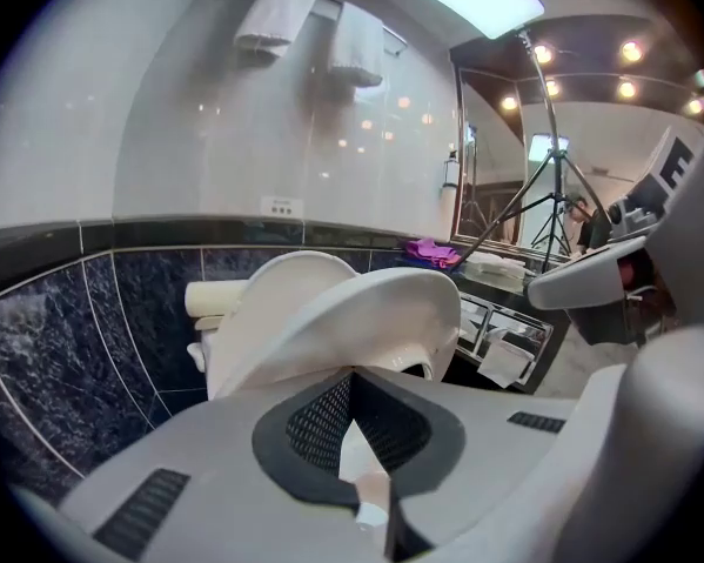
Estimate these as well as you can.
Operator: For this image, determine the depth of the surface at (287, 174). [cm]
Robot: 37.0
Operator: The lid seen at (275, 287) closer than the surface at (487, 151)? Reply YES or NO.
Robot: YES.
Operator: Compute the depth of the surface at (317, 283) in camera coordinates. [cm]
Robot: 28.8
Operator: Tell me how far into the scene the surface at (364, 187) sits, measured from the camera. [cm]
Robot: 48.6
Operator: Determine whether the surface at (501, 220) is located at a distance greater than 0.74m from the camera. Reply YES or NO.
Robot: NO.
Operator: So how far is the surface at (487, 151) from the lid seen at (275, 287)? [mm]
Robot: 1411
